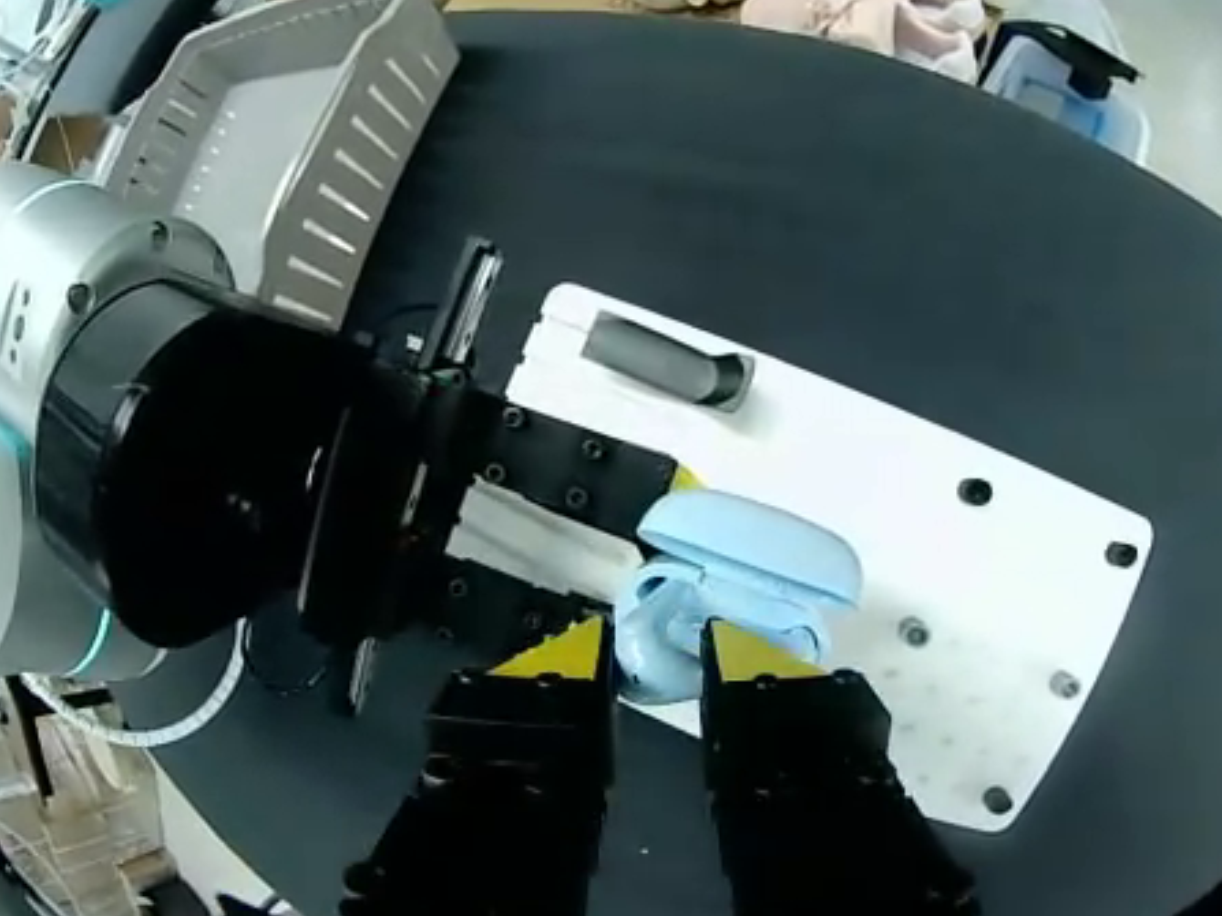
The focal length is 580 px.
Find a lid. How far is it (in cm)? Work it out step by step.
Position in the image: (742, 540)
Endpoints: (649, 510), (859, 580)
Span in the image = sqrt((859 - 649)^2 + (580 - 510)^2) = 221 px
Actual span ≈ 4.5 cm
Distance from the camera = focal length * actual span / span in the image = 580 * 4.5 / 221 = 11.8 cm
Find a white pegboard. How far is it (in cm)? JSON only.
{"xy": [1015, 591], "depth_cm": 19.5}
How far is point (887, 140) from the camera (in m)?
0.240
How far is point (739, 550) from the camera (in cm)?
10.8
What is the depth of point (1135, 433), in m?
0.197
